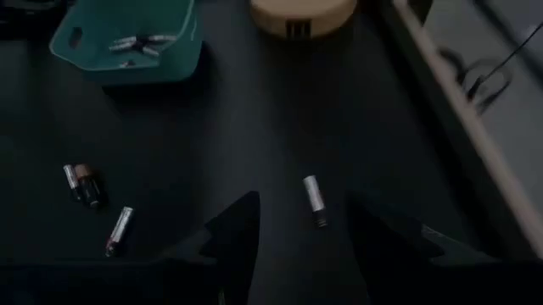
Where is the teal bin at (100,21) left-right relative to the gripper fingers, and how far? Report lengths in centimeters. Format: JSON Use signs: + is right. -> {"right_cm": -22.9}
Where is the stray silver battery at (127,212) left-right relative to the gripper fingers, and how far? Report lengths in centimeters. Format: JSON Count right as positive. -> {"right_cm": -14.4}
What depth does the camera see the teal bin at? Report lengths in centimeters. Format: JSON -> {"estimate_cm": 34.3}
What forward advance puts the fingertips level with the stray silver battery at (127,212)? Report lengths in centimeters. Format: JSON -> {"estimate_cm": 11.8}
